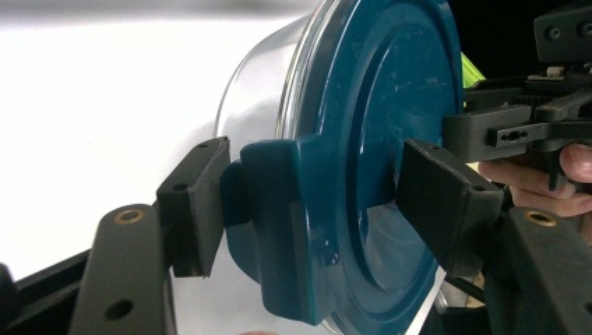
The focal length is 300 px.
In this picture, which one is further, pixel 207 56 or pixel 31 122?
pixel 207 56

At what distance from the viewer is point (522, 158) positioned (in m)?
0.20

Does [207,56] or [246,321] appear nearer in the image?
[246,321]

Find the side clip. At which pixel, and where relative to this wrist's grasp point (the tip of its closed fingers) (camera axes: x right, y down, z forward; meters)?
(279, 210), offset (-0.009, 0.016, -0.025)

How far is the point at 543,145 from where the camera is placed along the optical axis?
0.459 feet

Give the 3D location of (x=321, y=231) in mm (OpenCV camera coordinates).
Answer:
(7, 18, 86)

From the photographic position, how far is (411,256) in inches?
5.93

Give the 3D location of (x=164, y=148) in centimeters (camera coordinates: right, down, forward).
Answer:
(-6.4, -0.9, 14.6)

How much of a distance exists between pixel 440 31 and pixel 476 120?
48mm

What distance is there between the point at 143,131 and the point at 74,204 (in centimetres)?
4.2

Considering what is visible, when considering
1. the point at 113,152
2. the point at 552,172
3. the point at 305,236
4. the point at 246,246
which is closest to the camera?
the point at 305,236

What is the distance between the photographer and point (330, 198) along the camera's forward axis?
87mm

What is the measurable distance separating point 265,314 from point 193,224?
101mm

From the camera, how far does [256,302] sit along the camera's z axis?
15.2cm

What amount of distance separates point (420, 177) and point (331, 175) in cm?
3.0

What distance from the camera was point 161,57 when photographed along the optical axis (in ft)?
0.52

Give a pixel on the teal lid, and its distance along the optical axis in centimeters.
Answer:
[391, 105], 11.1 centimeters

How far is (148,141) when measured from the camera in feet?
0.47

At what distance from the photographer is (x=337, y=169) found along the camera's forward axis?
8.9 centimetres
